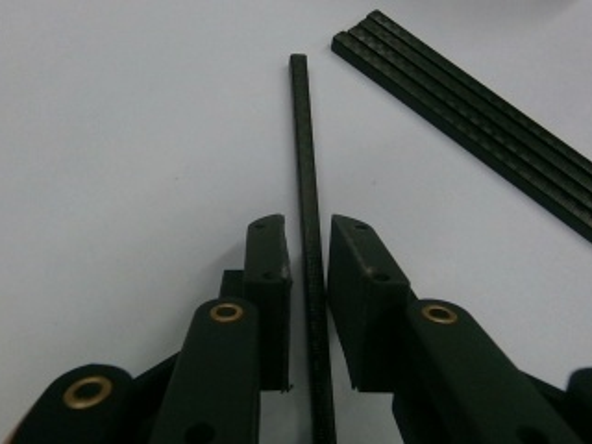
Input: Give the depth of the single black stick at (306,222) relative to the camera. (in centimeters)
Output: About 11.9 cm.
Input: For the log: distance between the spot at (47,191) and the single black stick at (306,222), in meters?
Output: About 0.083 m.
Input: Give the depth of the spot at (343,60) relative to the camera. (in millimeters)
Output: About 154 mm.
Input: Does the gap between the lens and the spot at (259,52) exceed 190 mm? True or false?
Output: False.
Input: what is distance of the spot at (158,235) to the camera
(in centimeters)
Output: About 11.9 cm.
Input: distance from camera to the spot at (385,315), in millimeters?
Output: About 73 mm.
